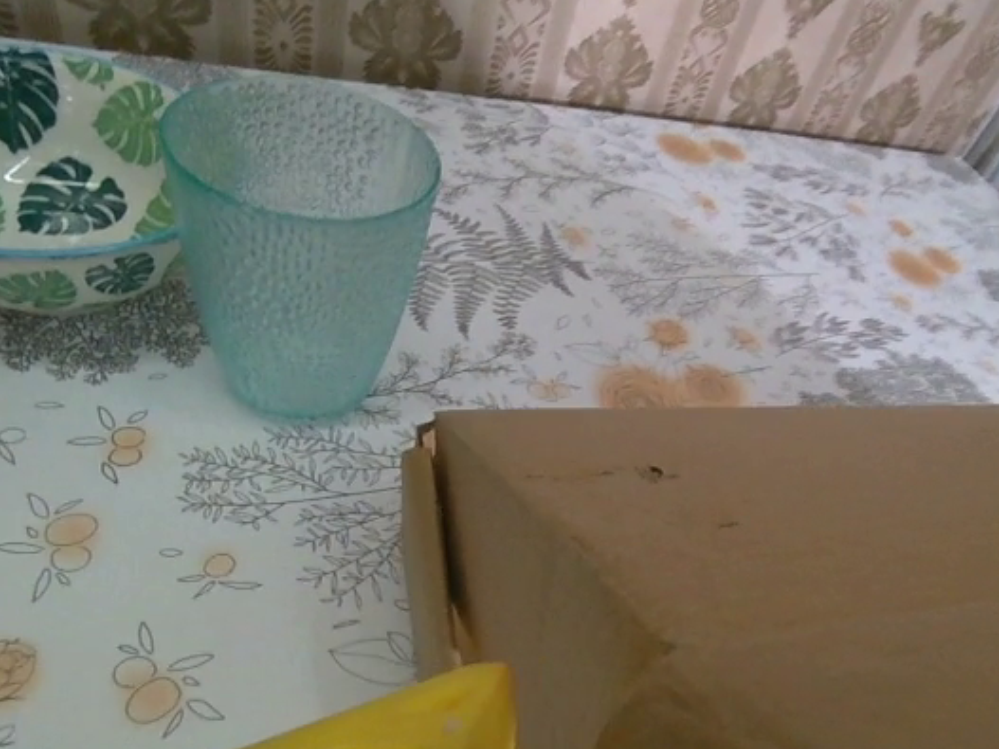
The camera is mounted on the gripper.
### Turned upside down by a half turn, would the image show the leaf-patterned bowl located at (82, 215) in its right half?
Yes.

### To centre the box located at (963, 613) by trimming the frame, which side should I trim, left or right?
Left.

